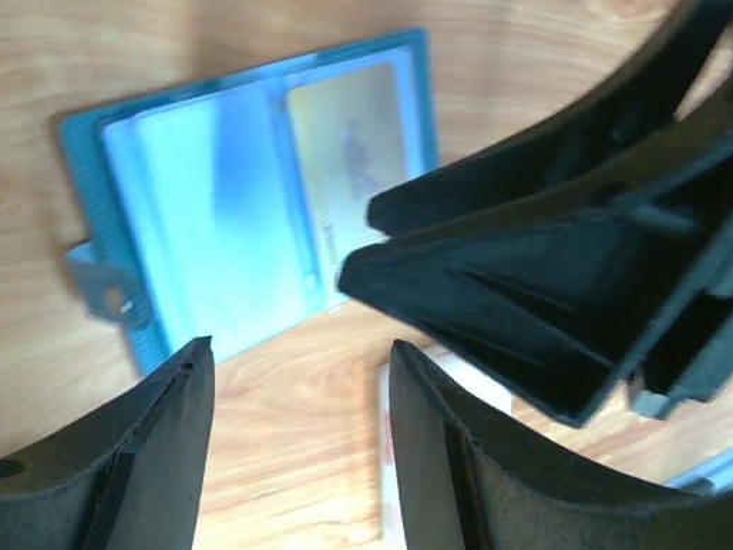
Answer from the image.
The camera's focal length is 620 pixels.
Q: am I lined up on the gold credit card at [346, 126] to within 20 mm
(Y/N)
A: N
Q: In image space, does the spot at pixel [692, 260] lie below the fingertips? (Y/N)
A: N
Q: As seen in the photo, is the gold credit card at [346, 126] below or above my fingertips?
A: above
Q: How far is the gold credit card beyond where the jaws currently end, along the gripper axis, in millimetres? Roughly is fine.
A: 121 mm
